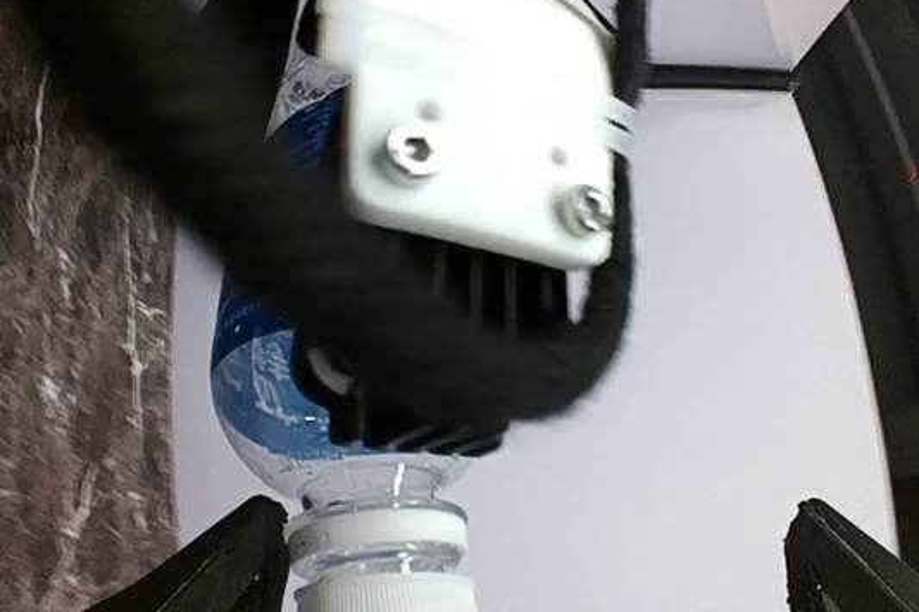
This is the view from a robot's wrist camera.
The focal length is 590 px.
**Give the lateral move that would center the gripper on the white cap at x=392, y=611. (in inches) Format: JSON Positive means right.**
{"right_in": -0.8}

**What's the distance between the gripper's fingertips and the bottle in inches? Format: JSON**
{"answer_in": 1.2}

